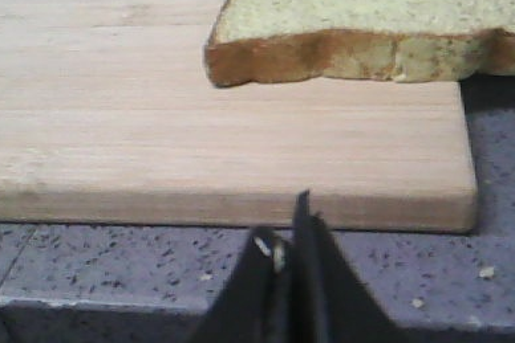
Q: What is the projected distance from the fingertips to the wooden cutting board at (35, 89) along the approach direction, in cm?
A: Still 14.5cm.
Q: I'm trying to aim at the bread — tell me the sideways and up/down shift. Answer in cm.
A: It needs 4.5cm right and 1.3cm up.
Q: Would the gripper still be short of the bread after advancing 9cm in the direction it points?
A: yes
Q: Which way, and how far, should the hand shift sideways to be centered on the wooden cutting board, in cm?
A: That's 10.0cm left.
